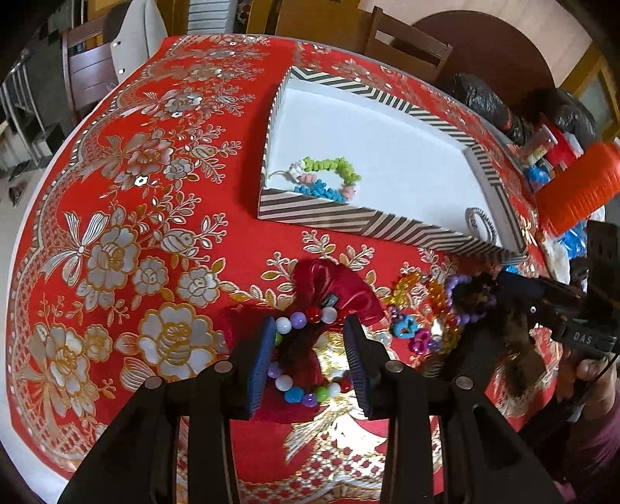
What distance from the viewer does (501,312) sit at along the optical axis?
17.4cm

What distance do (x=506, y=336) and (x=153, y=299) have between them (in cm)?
31.2

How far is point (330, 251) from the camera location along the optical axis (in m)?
0.180

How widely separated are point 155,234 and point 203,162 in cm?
7.9

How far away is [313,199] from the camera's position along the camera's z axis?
148 mm

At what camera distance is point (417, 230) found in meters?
0.174

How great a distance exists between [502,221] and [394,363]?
325 millimetres

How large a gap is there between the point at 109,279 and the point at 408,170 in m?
0.310

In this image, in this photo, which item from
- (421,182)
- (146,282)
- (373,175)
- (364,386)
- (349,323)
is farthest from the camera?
(421,182)

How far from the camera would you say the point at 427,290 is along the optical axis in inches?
7.48

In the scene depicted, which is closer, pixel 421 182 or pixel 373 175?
pixel 373 175

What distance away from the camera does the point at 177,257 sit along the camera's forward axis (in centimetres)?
14.7

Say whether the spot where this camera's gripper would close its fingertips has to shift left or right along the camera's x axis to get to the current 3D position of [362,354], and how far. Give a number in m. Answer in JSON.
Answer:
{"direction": "right", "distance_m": 0.020}

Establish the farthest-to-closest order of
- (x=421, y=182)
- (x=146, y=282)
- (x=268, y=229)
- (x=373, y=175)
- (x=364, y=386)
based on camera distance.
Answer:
1. (x=421, y=182)
2. (x=373, y=175)
3. (x=268, y=229)
4. (x=146, y=282)
5. (x=364, y=386)

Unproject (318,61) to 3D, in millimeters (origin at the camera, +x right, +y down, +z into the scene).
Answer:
(16, -390, 347)

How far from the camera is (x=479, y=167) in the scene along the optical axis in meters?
0.303

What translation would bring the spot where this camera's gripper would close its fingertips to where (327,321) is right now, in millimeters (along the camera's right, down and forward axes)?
(11, 3, 13)

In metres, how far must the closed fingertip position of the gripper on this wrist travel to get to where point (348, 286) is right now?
0.041

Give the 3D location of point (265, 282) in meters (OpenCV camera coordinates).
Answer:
(-0.030, 0.014, 0.157)

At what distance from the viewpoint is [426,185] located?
0.247 metres

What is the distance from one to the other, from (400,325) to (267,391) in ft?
0.344

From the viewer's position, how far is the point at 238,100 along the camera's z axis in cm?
23.3

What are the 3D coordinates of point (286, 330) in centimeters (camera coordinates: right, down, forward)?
(-1.4, 4.2, 13.8)

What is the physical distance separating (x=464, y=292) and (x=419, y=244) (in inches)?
2.52

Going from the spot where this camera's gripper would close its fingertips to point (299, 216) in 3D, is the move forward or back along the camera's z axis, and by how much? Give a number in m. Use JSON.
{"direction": "forward", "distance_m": 0.036}

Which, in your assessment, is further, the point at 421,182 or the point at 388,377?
the point at 421,182
